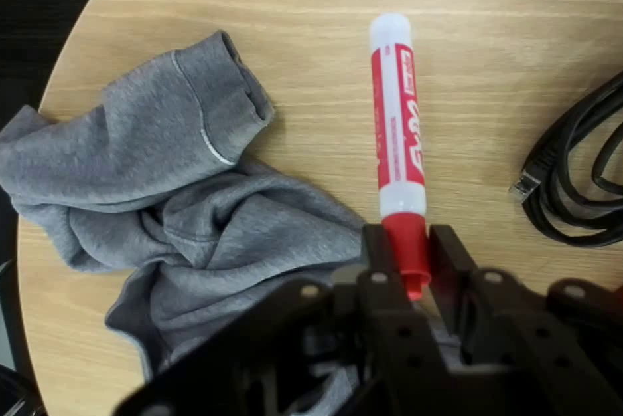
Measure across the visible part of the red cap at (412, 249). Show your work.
Physical size ≈ 2.5 cm
Endpoints: (400, 213), (425, 284)
Size in pixels = √((425 - 400)² + (284 - 213)²) = 75 px
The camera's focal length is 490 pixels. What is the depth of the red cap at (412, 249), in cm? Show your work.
Distance = focal length × physical size / size in pixels = 490 × 2.5 / 75 = 16.3 cm
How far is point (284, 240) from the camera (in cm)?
32.6
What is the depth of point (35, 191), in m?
0.360
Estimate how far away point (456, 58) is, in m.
0.318
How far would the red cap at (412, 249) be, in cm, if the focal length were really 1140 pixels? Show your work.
Distance = focal length × physical size / size in pixels = 1140 × 2.5 / 75 = 38.0 cm
